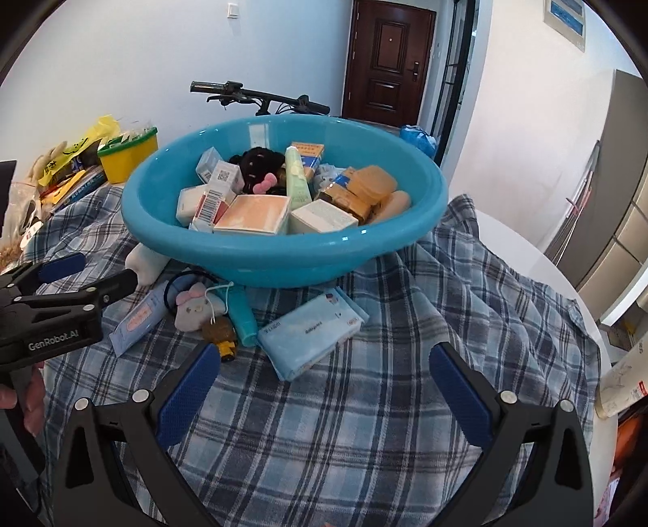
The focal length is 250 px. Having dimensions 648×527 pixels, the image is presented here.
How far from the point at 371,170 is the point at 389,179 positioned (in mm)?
23

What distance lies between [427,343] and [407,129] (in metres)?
2.635

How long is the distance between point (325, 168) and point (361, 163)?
52 mm

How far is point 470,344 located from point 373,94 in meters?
4.035

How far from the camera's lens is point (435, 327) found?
0.178m

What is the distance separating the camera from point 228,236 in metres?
0.131

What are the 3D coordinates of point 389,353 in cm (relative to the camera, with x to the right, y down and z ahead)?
(5.5, 6.8, 19.3)

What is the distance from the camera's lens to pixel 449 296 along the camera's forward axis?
0.686 feet

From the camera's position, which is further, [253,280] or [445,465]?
[253,280]

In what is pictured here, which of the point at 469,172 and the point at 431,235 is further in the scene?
the point at 469,172

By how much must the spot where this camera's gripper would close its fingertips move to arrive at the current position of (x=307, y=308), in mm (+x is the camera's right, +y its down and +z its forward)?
(-13, -7, 65)

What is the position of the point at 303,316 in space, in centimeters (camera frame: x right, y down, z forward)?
(-1.4, 3.5, 18.9)

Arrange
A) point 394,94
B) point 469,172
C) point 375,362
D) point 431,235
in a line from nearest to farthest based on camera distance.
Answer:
point 375,362
point 431,235
point 469,172
point 394,94

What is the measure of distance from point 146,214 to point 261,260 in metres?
0.105

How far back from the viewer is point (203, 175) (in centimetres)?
27.3

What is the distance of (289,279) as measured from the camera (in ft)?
0.637

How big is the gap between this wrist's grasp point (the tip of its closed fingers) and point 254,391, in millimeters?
81

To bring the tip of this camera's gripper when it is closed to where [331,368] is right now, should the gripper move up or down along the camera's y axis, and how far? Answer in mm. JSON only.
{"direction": "down", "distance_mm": 39}

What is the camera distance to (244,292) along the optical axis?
217mm

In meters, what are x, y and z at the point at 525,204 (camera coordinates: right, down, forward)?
(1.300, -0.428, 1.163)

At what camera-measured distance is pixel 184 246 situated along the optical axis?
126 mm

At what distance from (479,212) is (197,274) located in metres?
0.450

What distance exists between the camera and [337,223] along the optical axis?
0.221 metres

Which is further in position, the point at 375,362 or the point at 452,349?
the point at 375,362

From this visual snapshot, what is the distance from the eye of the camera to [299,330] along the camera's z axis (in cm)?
18.0

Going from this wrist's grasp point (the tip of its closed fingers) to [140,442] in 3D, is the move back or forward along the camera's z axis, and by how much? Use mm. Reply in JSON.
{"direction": "back", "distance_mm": 88}

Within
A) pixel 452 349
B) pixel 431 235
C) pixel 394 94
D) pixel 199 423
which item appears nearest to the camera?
pixel 452 349
